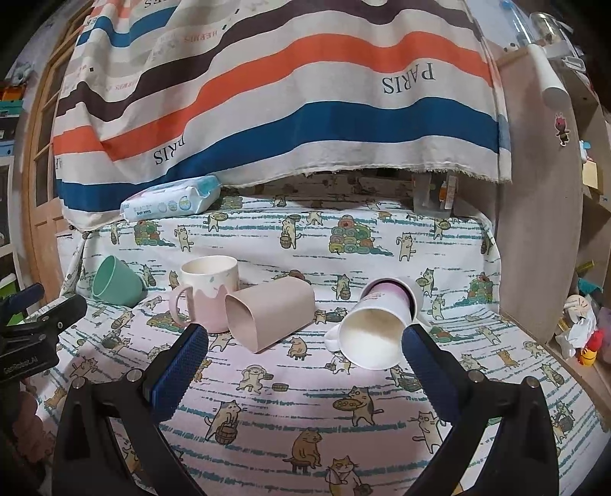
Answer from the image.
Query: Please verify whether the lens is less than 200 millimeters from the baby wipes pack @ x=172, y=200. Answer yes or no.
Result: no
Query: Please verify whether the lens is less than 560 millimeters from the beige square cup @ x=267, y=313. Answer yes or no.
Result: yes
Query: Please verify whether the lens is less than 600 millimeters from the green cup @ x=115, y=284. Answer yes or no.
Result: yes
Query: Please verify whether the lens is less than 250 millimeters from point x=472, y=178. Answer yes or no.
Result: no
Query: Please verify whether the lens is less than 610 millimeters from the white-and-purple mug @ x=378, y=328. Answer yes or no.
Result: yes
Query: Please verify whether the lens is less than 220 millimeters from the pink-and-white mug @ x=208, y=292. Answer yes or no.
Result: no
